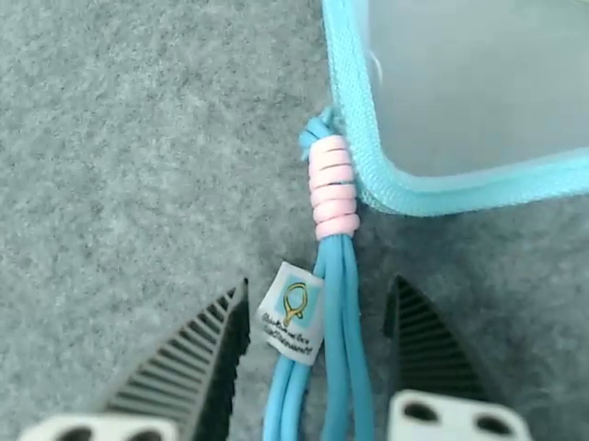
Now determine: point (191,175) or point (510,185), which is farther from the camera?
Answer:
point (191,175)
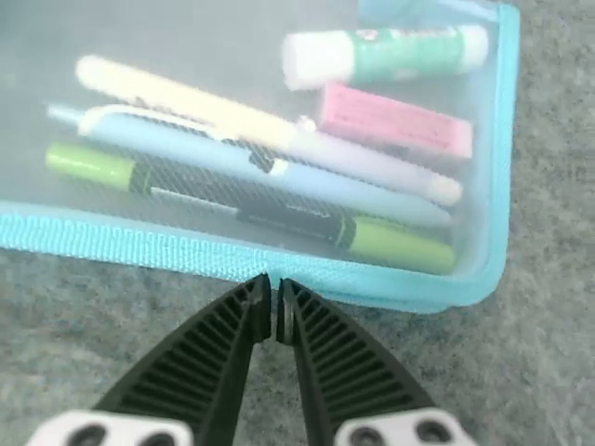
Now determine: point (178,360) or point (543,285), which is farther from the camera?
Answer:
point (543,285)
